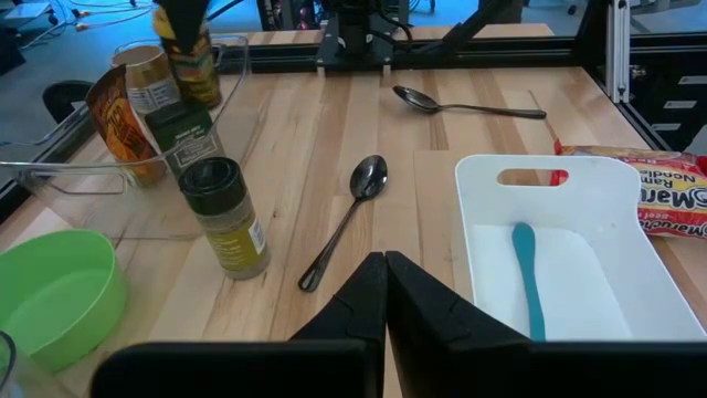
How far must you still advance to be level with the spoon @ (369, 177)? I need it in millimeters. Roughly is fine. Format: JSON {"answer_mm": 268}
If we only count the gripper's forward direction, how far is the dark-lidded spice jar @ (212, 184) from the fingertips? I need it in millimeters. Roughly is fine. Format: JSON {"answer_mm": 145}
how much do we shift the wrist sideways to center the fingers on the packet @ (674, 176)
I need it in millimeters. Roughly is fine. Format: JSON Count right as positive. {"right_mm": 267}
